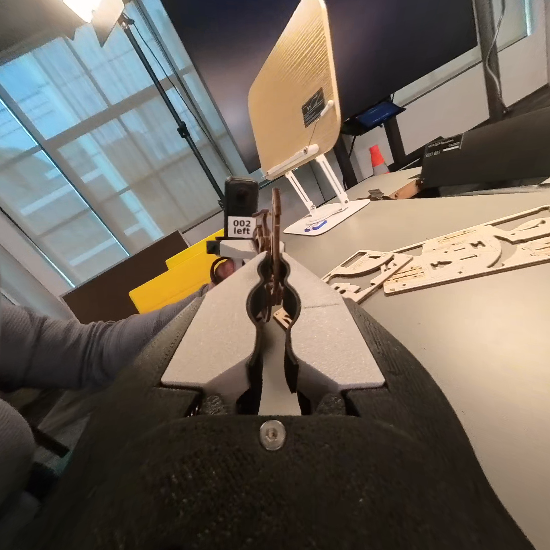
The depth of the point at column 65, row 194 exceeds that of the point at column 252, row 28 by 124 cm.
The Euclidean distance from the point at column 536, row 61 to the point at column 286, row 223 measures 415 cm.
The photo places the point at column 524, row 16 at a depth of 299 cm.
From the viewpoint of this photo, the point at column 286, row 223 is 295 cm away.
The point at column 536, row 61 is at a depth of 317 cm.
